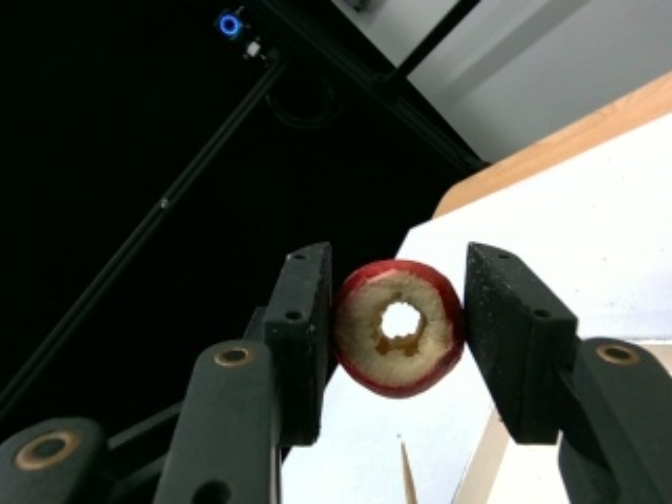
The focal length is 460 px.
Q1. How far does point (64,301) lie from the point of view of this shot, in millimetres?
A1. 1089 millimeters

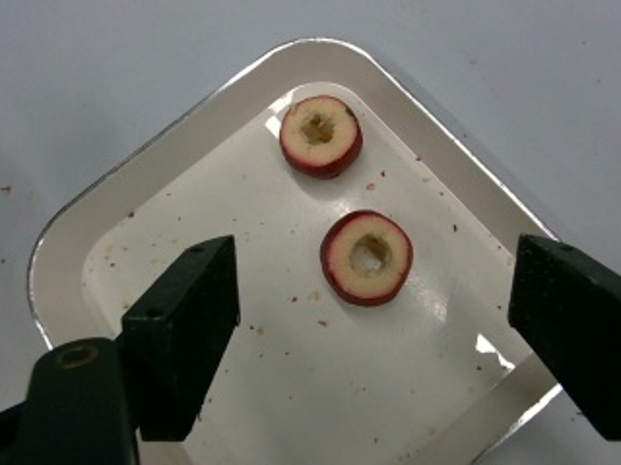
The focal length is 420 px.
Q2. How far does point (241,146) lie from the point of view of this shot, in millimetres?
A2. 171 millimeters

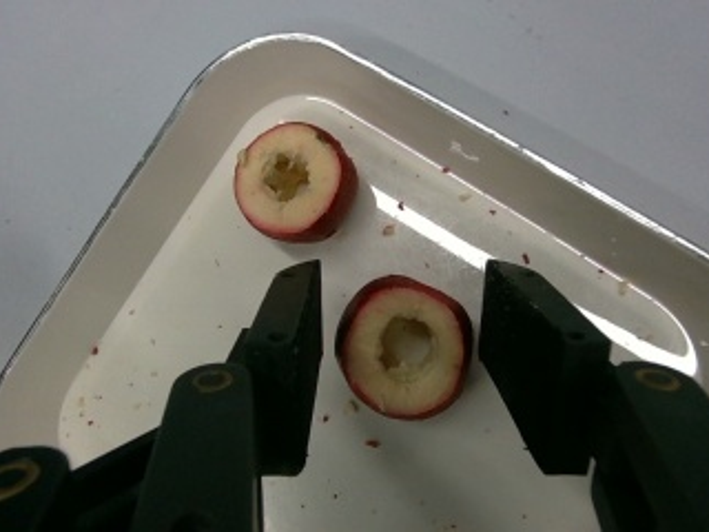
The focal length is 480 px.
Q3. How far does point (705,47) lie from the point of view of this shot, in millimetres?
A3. 110 millimeters

